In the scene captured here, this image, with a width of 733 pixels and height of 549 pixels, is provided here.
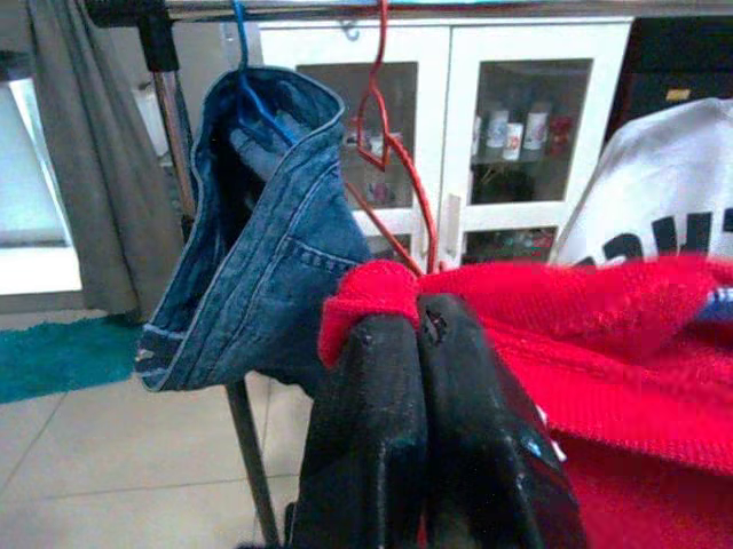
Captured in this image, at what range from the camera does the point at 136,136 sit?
3.578ft

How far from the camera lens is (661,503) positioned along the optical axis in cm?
9.0

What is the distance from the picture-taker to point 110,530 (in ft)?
2.834

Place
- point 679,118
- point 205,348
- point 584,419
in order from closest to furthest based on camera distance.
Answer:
1. point 584,419
2. point 205,348
3. point 679,118

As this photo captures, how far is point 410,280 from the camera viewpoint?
90 millimetres

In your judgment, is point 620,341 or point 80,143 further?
point 80,143

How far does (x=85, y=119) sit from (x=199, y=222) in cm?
90.0

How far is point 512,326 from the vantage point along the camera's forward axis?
100mm

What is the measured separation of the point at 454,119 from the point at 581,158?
1.001 ft

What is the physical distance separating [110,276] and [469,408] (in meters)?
1.304

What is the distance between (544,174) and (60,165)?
1108mm

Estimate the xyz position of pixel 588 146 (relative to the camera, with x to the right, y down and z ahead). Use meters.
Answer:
(0.473, -0.276, 0.998)

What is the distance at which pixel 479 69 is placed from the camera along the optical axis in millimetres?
904

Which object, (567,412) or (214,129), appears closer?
(567,412)

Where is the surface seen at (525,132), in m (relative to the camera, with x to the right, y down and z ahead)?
(0.340, -0.312, 1.011)

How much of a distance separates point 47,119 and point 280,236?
1019 mm

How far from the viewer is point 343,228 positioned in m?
0.316

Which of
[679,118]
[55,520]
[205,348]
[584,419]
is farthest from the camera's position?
[55,520]

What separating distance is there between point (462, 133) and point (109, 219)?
862mm

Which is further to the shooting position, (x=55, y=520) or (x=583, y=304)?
(x=55, y=520)

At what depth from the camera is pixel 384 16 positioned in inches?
13.09

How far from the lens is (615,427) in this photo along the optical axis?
0.279 ft

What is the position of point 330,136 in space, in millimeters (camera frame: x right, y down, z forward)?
(-26, -90, 303)
